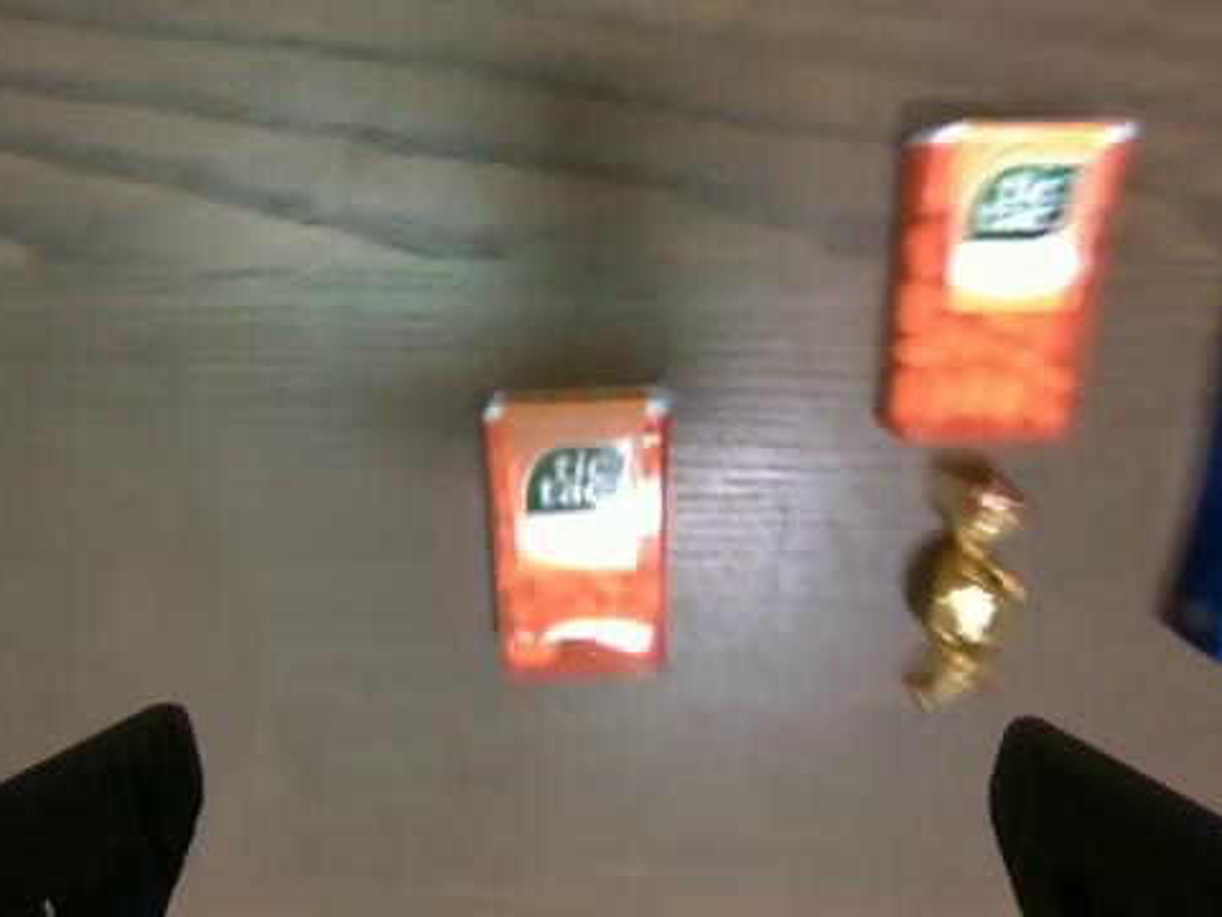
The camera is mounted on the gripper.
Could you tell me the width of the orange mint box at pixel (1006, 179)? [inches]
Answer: 1.6 inches
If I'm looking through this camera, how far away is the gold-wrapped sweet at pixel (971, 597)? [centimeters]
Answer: 19.6 centimeters
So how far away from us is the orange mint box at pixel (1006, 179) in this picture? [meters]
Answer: 0.163 meters
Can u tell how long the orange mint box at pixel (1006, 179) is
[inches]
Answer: 2.6 inches
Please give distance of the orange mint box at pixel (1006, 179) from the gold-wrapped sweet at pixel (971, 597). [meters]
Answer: 0.095 meters
